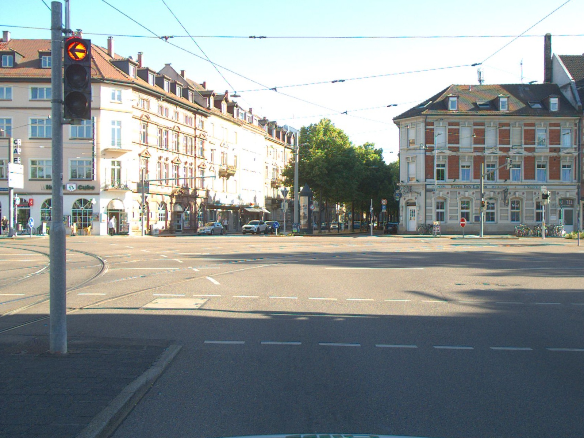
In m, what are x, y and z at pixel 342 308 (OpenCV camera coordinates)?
(0.82, 1.39, 9.59)

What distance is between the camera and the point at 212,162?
3084 inches

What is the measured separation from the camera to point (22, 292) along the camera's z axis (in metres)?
11.1

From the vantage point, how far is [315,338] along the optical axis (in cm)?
725

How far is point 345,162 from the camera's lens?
69.4 m

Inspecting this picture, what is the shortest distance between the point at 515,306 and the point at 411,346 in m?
3.95

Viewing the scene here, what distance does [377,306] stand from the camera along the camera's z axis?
9925 millimetres

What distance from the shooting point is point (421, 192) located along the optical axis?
5769 centimetres

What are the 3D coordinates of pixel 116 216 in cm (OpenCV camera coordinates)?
(-1797, -21, 6051)

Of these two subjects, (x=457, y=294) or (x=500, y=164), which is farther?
(x=500, y=164)

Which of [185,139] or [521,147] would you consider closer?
[521,147]

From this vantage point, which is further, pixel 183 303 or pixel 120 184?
pixel 120 184

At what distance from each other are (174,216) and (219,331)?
6324cm

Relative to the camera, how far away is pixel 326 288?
477 inches

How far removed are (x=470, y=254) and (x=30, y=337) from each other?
18830mm

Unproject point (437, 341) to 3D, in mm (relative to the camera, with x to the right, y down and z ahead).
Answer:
(1813, 1446, 7299)

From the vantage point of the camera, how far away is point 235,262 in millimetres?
18156

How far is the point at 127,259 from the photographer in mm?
19611

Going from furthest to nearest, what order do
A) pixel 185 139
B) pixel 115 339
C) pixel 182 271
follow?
pixel 185 139 → pixel 182 271 → pixel 115 339

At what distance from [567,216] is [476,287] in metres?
51.0

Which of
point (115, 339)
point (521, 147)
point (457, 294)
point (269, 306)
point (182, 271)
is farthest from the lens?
point (521, 147)

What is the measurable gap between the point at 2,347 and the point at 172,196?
62131 mm

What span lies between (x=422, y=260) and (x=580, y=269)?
4867mm
